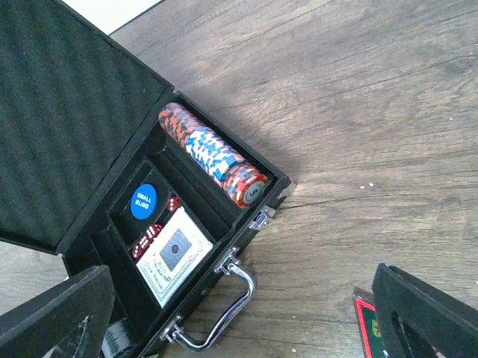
Q: The blue disc sits toward which compass direction, west or east, if this photo was taken with the camera level and looking south?
A: east
Q: If you index the photo as a matrix with rows counted from the top, does the silver handle sit in a later row than the blue disc?
A: yes
Q: If the blue disc were pushed a little toward the right edge of the frame, would it get farther from the centre?
A: no
